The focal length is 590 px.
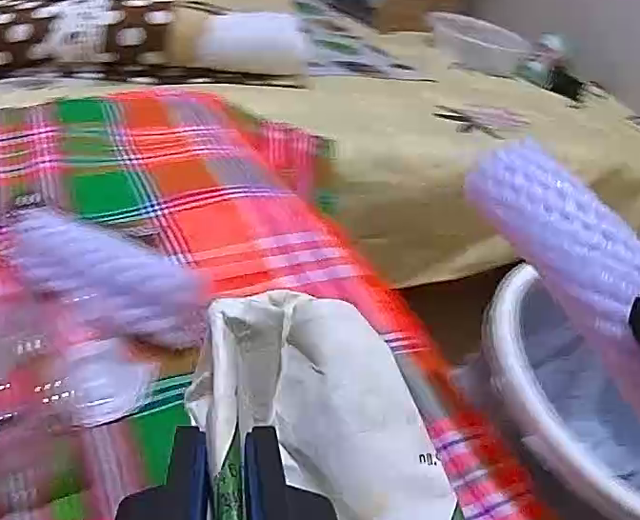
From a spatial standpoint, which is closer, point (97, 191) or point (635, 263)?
point (635, 263)

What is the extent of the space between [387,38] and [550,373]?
3.180ft

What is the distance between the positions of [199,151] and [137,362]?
0.204 m

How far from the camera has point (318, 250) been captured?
338 millimetres

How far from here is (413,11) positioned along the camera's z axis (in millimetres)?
1286

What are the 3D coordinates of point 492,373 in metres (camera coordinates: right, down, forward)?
(0.098, 0.062, 0.317)

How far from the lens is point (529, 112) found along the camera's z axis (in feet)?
3.183

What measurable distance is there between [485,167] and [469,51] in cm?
103.7

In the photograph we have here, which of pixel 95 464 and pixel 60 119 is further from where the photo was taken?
pixel 60 119

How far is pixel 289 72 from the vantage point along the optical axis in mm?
812

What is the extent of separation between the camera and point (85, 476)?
19.7 cm

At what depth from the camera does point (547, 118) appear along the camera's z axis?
964 mm

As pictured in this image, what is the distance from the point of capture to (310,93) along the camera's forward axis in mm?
808

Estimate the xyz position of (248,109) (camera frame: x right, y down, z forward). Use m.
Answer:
(-0.086, -0.189, 0.716)

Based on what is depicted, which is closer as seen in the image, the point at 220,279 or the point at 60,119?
the point at 220,279

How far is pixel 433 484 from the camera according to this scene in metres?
0.122

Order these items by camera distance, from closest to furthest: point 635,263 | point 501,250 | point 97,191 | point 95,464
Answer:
1. point 635,263
2. point 95,464
3. point 97,191
4. point 501,250

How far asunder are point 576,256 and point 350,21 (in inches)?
48.61

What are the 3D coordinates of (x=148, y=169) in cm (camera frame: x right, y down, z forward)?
(-11.4, -6.2, 38.0)

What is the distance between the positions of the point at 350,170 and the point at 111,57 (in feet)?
1.164

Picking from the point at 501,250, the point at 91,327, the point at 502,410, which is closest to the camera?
the point at 91,327

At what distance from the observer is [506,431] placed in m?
0.295

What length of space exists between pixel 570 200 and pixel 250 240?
0.191 meters
